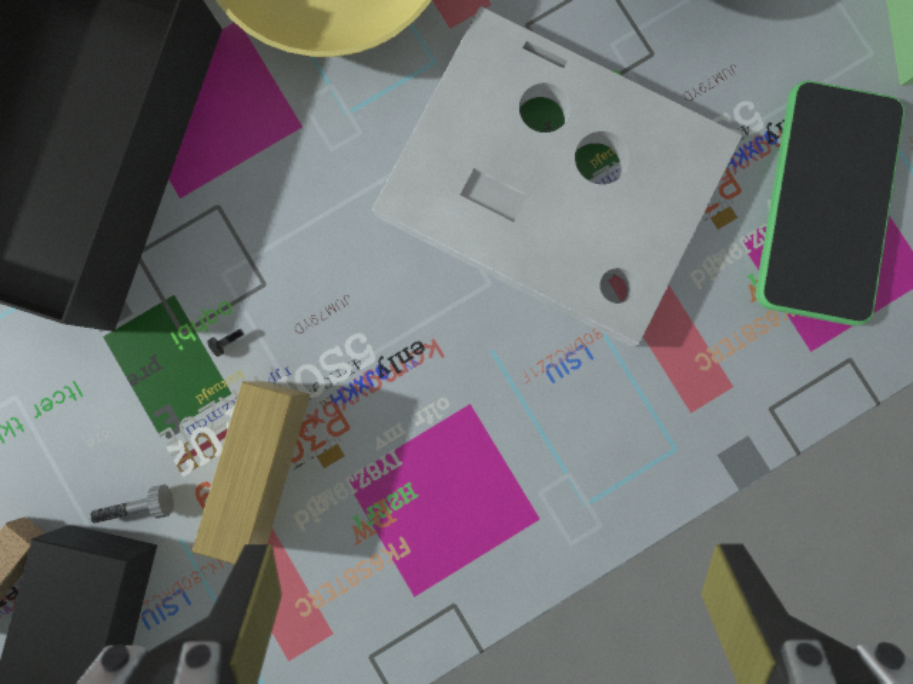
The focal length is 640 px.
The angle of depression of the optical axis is 86°.
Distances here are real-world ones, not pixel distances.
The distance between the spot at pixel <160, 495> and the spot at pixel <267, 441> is 0.08 m.
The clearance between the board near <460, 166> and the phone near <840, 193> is 0.03 m.
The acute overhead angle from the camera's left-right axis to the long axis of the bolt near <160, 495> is 13°.
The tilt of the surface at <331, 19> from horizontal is 1°.
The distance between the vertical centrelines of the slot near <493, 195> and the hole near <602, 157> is 0.07 m.
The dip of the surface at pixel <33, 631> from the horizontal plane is 0°.
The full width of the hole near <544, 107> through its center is 0.03 m.
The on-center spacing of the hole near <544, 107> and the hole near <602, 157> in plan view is 0.05 m.
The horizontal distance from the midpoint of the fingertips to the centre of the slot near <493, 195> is 0.16 m.
